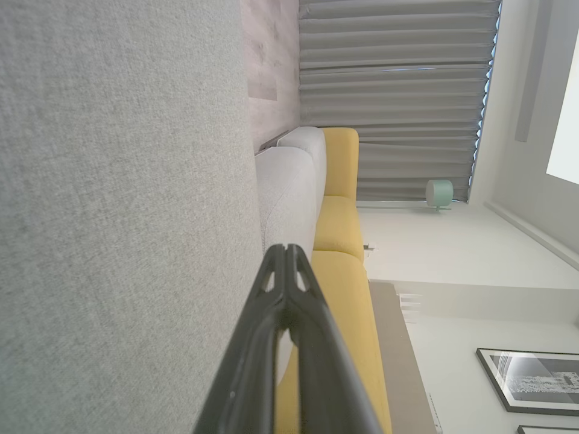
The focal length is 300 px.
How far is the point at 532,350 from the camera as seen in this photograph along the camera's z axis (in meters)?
1.672

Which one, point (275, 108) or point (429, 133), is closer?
point (275, 108)

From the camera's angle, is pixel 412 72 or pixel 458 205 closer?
pixel 412 72

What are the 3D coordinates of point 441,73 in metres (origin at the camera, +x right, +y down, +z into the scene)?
(1.632, -1.545, 3.217)

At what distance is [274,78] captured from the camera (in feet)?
6.990

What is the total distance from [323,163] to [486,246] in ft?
5.204

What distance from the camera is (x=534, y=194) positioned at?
9.259 ft

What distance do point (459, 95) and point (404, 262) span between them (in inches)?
85.98

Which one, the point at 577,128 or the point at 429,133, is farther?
the point at 429,133

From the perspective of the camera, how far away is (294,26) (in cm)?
292.8

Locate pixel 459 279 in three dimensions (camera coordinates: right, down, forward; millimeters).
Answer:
(1163, 431, 2006)

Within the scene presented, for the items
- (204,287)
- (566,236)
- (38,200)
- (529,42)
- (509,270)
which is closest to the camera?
(38,200)

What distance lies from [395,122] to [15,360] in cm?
378.0

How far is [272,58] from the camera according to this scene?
2080 mm

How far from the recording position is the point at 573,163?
7.474ft

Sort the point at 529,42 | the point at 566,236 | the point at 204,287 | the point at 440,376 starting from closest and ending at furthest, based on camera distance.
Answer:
the point at 204,287, the point at 440,376, the point at 566,236, the point at 529,42

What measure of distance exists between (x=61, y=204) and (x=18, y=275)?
0.102ft

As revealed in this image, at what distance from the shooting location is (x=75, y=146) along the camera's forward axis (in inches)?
4.76

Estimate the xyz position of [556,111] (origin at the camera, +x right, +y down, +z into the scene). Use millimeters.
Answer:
(2338, -928, 2566)

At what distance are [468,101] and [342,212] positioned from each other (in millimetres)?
2143

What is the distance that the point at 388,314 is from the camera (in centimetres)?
168.5

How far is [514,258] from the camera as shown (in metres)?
2.280

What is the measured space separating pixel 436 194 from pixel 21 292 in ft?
11.299
